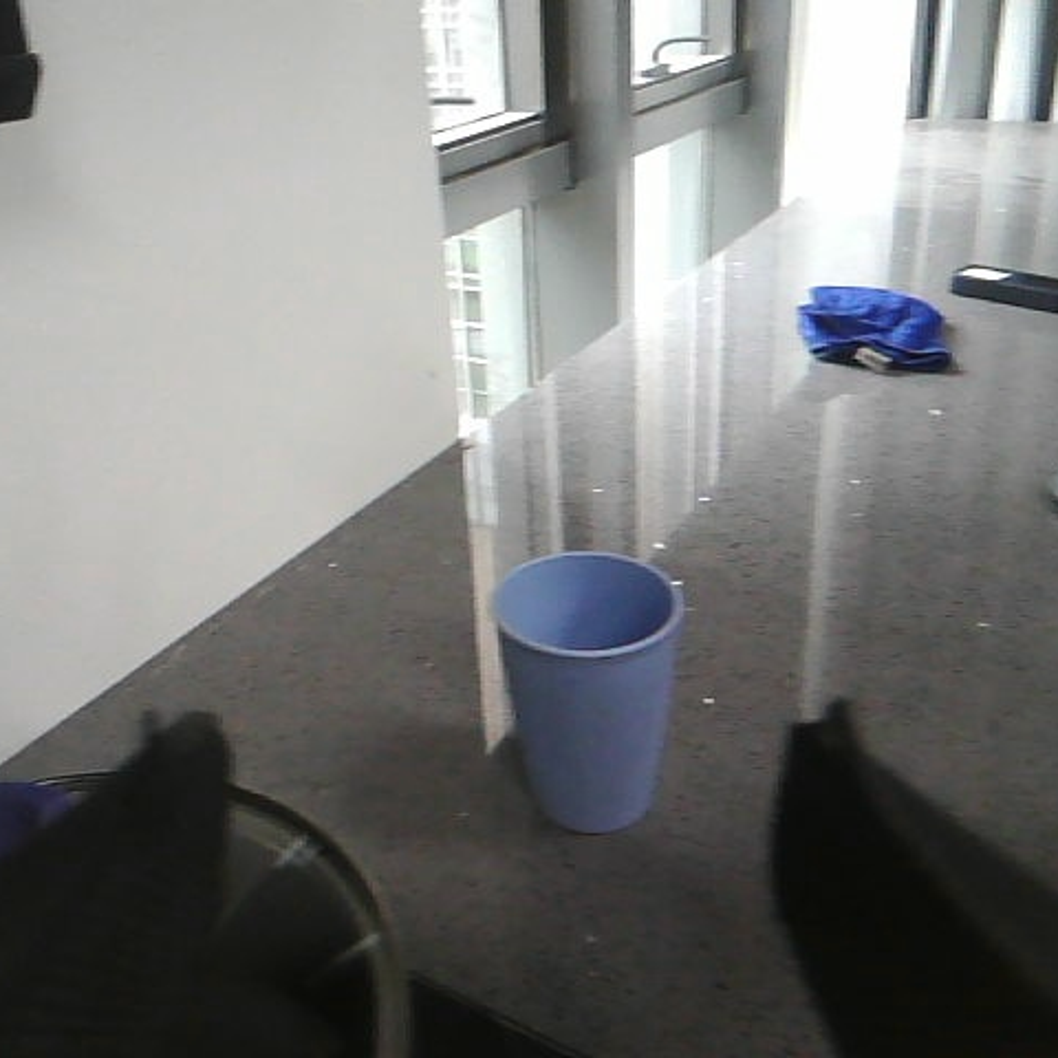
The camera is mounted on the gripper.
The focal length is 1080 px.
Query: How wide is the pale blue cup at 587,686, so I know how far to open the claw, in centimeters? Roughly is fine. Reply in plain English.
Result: Edge to edge, the pale blue cup at 587,686 spans 7cm.
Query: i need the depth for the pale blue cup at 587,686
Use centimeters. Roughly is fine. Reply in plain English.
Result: From the viewpoint of this photo, the pale blue cup at 587,686 is 43cm away.
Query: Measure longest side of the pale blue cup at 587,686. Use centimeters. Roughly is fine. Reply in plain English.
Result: Tip to tip, the pale blue cup at 587,686 measures about 12cm.
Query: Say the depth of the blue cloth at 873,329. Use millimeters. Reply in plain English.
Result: Seen from the camera, the blue cloth at 873,329 lies at a depth of 1012mm.
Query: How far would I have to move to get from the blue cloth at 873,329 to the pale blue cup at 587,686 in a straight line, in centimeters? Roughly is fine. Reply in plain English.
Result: The pale blue cup at 587,686 lies at a distance from the blue cloth at 873,329 of about 70cm.
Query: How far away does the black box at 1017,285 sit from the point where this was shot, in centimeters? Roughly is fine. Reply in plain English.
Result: Along the camera's viewing axis, the black box at 1017,285 is 113cm out.
